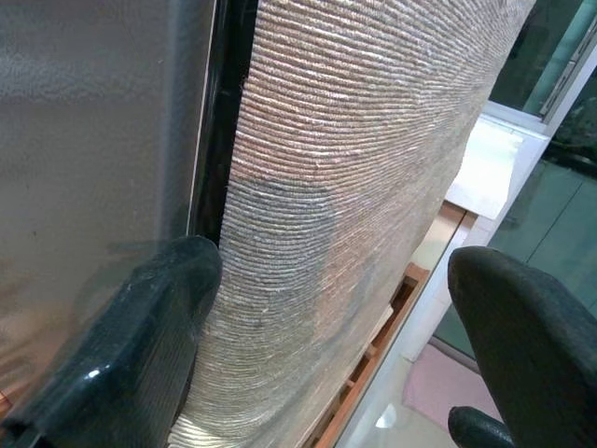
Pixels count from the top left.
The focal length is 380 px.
**Find the distance between the point at x=378, y=261 and the camera.
Options: 0.118m | 0.203m**
0.203m

**Find the distance between the point at x=323, y=232 and the camera.
Options: 0.121m | 0.042m | 0.205m | 0.071m**
0.121m

**Find the distance between the point at x=261, y=237 and the camera.
Options: 0.107m | 0.177m**
0.107m

**Find the distance between the point at x=201, y=245 and the camera.
Options: 0.032m | 0.055m | 0.095m**
0.095m

**Find the distance between the point at x=249, y=337 and the camera.
Options: 0.126m | 0.062m**
0.126m

